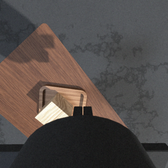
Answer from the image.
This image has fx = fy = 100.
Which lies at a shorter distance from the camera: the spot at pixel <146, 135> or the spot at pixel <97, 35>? the spot at pixel <97, 35>
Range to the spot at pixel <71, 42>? 7.4 inches
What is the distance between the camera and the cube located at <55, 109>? 6.7 inches
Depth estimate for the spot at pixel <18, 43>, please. 7.3 inches
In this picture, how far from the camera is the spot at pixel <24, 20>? 6.9 inches
